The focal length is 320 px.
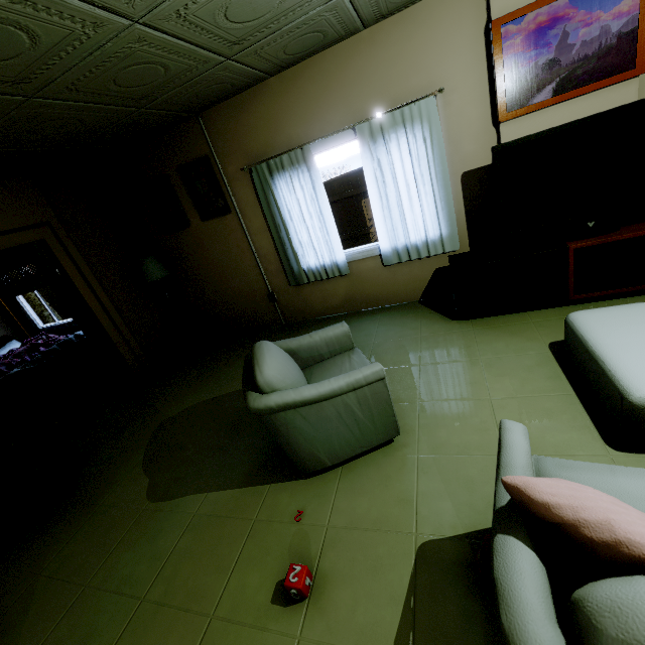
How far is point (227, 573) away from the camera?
181 cm

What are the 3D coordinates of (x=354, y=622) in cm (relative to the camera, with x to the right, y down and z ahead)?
(14, 134, 144)

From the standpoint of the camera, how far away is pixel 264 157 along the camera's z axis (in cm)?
378

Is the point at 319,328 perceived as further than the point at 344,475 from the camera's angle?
Yes

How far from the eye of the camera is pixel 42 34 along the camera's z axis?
1614mm

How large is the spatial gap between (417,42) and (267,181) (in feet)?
6.48

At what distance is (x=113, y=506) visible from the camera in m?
2.56

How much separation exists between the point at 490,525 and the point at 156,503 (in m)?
2.28

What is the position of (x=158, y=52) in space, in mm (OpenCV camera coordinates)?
(-1092, -1798, 2150)

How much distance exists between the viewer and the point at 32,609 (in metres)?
1.99

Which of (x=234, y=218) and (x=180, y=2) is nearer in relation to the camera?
(x=180, y=2)

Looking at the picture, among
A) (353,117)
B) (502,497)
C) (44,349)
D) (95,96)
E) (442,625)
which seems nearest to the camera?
(502,497)

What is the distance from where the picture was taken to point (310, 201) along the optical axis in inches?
150

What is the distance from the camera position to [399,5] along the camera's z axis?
2.73 m

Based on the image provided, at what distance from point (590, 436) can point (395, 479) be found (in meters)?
1.14

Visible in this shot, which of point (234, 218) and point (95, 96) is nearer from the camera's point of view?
point (95, 96)

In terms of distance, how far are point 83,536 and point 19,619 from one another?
48cm

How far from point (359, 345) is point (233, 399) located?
1.47 meters

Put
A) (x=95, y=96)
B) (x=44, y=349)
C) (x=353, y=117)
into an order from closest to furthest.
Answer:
(x=95, y=96), (x=353, y=117), (x=44, y=349)

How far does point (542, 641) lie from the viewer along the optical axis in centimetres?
70

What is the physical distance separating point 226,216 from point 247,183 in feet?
1.78

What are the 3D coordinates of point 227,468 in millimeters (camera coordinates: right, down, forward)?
(-750, 1147, 2539)

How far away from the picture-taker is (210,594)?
1.74 metres
